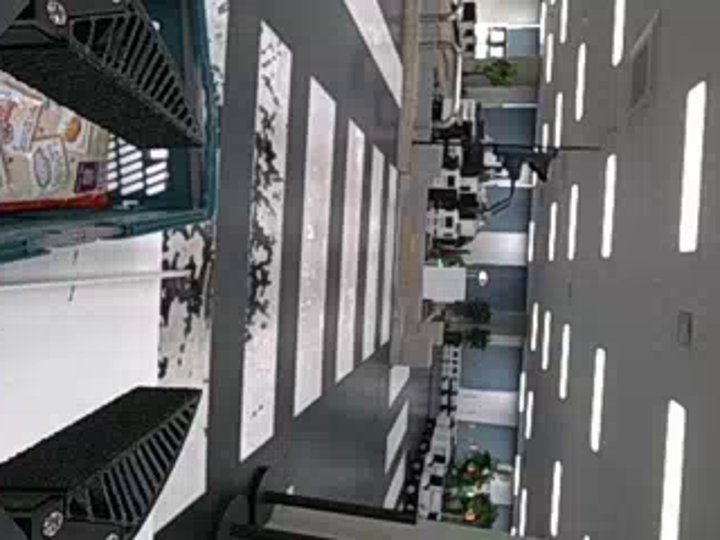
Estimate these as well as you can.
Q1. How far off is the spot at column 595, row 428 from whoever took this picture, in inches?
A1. 233.5

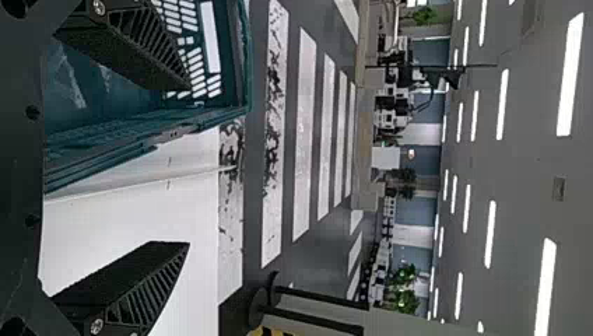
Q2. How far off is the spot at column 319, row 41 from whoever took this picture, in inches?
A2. 146.0

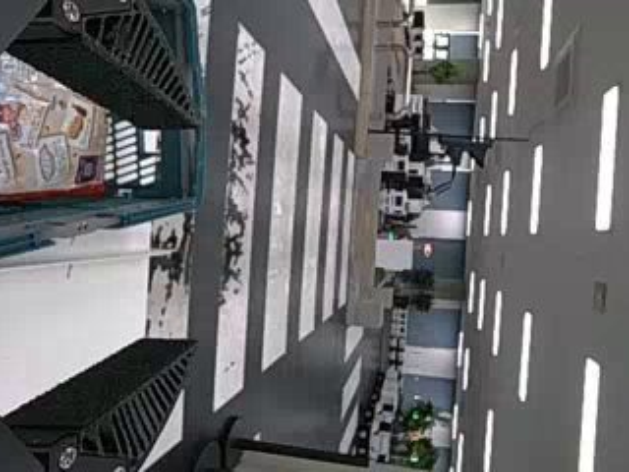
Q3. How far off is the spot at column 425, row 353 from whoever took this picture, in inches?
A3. 606.9

